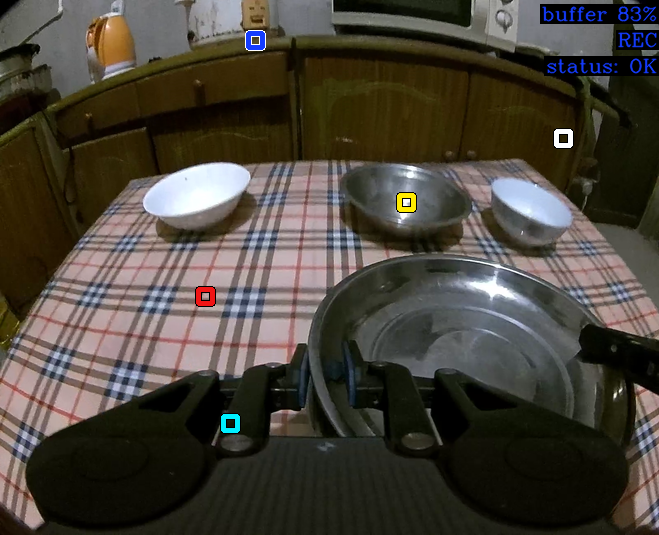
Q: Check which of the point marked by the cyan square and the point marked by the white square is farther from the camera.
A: the point marked by the white square
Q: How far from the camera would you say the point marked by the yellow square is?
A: approximately 16.3 in
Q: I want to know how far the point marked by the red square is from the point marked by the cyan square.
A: approximately 9.9 in
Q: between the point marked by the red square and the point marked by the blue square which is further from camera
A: the point marked by the blue square
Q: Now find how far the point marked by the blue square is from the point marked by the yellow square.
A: approximately 19.3 in
